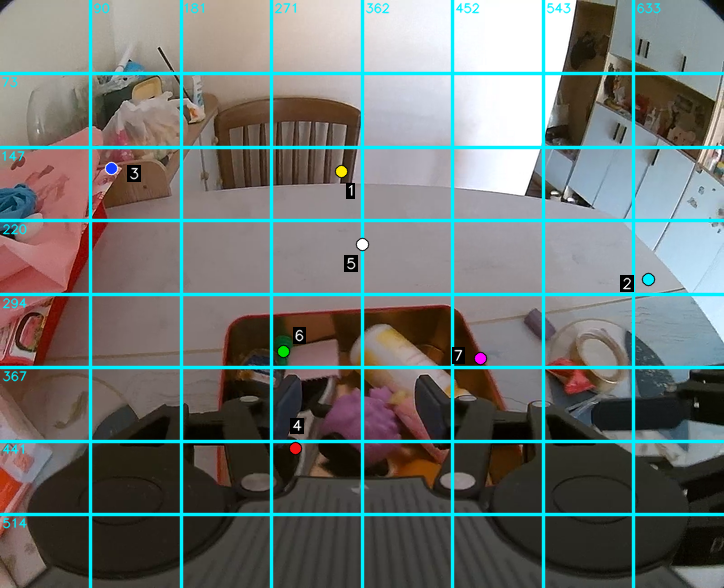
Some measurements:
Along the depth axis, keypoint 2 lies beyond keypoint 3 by 15.4 centimetres.
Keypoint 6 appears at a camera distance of 26.1 centimetres.
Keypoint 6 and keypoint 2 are 64.1 centimetres apart.
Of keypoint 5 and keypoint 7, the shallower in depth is keypoint 7.
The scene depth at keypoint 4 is 20.2 centimetres.
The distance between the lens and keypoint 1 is 105.6 centimetres.
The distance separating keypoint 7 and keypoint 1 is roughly 95.6 centimetres.
